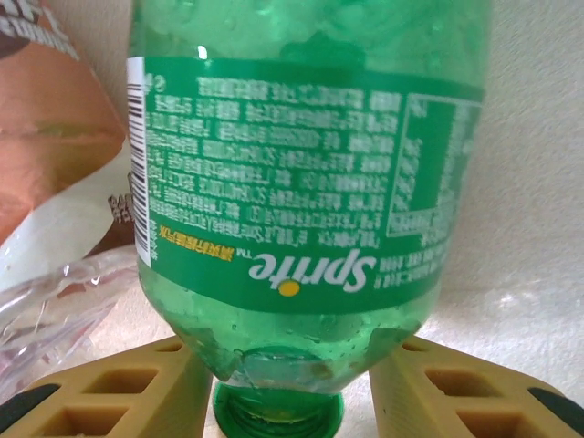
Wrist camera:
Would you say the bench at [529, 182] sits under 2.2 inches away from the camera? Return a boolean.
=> false
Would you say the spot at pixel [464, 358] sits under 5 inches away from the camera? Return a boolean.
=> true
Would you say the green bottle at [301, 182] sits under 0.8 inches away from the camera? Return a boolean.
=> false
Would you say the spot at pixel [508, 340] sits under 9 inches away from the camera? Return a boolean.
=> true
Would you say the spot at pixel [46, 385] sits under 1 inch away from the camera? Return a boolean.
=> false
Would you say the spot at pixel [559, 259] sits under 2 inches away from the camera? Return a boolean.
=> false
